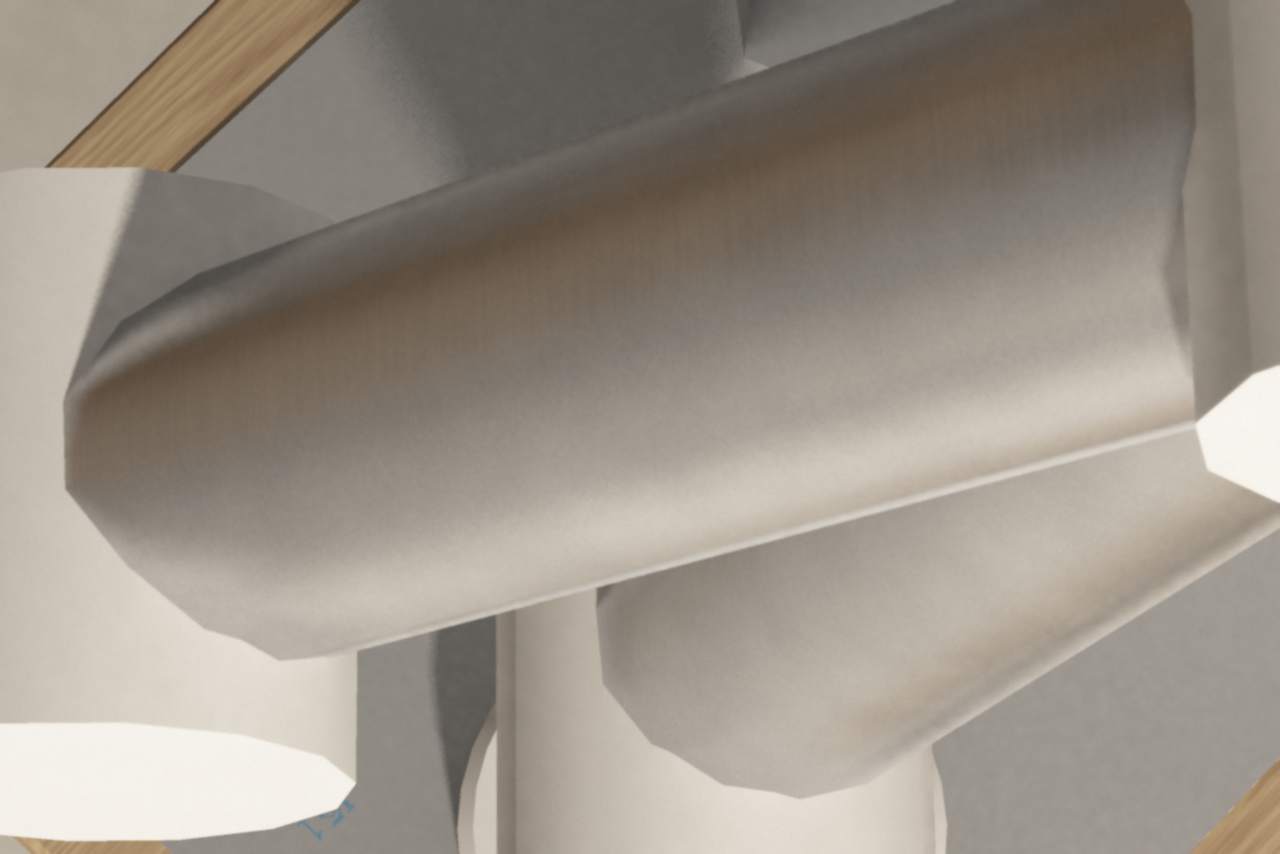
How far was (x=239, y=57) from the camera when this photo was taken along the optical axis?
42.89 inches

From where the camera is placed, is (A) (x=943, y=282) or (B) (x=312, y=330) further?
(B) (x=312, y=330)

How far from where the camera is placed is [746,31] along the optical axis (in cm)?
107.1

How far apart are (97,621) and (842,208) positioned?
0.166m

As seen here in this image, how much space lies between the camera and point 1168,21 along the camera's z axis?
0.546m

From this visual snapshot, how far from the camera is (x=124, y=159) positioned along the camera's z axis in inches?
42.52

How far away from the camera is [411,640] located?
1037mm

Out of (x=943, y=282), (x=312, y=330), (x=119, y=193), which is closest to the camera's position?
(x=943, y=282)

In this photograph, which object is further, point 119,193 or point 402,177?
point 402,177

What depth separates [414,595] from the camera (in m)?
0.657

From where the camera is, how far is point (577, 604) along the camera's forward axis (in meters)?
0.823

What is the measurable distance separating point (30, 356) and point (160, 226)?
0.106ft

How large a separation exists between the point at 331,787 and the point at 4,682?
0.071 metres

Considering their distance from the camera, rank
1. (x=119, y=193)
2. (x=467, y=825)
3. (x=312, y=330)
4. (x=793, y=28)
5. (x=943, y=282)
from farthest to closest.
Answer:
(x=793, y=28) → (x=467, y=825) → (x=119, y=193) → (x=312, y=330) → (x=943, y=282)

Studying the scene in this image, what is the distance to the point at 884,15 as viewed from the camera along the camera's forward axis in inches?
40.46

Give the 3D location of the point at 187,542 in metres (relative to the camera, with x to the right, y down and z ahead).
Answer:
(-0.075, 0.019, 0.667)

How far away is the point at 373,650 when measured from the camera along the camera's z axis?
1.036 meters

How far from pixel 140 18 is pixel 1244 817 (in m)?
1.144

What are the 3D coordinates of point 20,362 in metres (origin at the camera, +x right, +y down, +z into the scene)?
(-0.106, -0.011, 0.687)

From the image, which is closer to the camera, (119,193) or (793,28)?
(119,193)

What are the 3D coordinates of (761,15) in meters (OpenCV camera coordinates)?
(0.032, -0.108, 1.058)

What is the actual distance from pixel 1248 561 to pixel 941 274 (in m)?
0.492

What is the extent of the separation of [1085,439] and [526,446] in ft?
0.296
